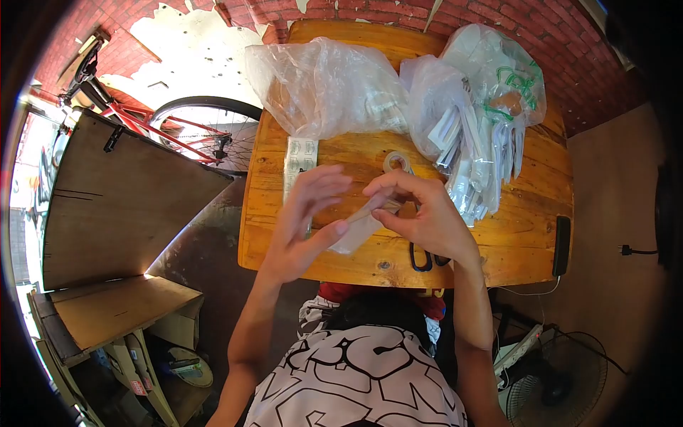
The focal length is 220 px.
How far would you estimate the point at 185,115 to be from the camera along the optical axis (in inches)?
48.65

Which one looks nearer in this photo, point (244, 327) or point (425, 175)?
point (244, 327)

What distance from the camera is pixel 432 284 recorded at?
355 millimetres

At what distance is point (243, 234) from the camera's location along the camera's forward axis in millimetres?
364

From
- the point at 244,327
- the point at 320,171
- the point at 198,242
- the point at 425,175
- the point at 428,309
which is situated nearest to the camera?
the point at 320,171

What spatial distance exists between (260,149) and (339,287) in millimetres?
331

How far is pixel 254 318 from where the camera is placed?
285 millimetres

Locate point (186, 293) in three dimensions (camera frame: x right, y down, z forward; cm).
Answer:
(-86.6, 45.1, 96.4)

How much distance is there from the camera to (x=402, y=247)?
0.359 metres

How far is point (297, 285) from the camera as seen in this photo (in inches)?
45.91

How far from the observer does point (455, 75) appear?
23.5cm

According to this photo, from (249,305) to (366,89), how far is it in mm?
394

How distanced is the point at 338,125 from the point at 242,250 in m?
0.271

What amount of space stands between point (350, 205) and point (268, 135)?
199mm

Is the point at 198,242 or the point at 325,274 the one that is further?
the point at 198,242

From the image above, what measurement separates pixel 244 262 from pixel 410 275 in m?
0.294

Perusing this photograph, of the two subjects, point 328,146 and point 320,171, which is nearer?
point 320,171

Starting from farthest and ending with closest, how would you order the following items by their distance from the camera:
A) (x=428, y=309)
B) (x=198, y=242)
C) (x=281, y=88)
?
(x=198, y=242) > (x=428, y=309) > (x=281, y=88)

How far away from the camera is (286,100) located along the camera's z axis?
337 mm

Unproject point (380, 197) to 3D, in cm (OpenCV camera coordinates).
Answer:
(5.5, -2.1, 28.3)

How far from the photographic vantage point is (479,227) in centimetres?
35.9

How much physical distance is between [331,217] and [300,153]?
0.122 meters

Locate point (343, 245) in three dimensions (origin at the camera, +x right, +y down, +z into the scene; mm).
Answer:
(7, 52, 357)
